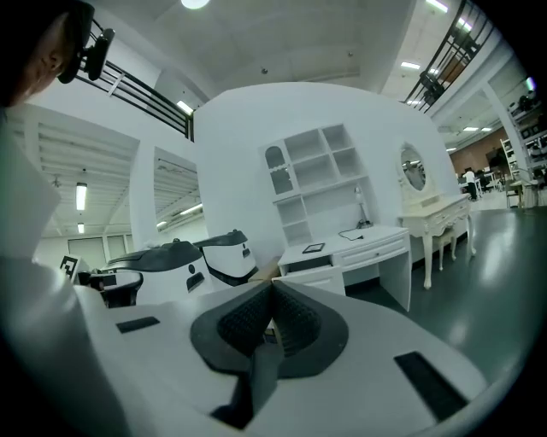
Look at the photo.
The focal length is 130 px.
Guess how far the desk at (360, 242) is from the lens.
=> 0.797 metres
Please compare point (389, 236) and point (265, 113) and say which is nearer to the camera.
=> point (389, 236)
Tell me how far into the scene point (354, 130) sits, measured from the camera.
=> 1.284 metres
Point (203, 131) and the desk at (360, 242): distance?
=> 2.831 metres
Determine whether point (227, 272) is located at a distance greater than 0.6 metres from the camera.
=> yep
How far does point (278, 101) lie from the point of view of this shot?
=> 1.563 metres
